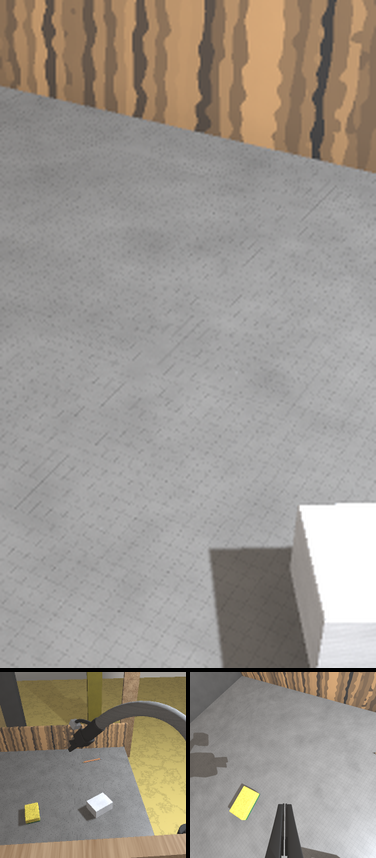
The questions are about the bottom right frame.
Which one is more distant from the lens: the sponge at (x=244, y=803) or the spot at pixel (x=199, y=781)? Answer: spot at pixel (x=199, y=781)
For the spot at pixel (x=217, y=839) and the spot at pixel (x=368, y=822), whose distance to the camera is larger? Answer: spot at pixel (x=217, y=839)
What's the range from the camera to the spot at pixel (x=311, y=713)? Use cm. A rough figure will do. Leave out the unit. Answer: 50
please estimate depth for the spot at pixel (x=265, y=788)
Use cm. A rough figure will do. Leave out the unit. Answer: 41
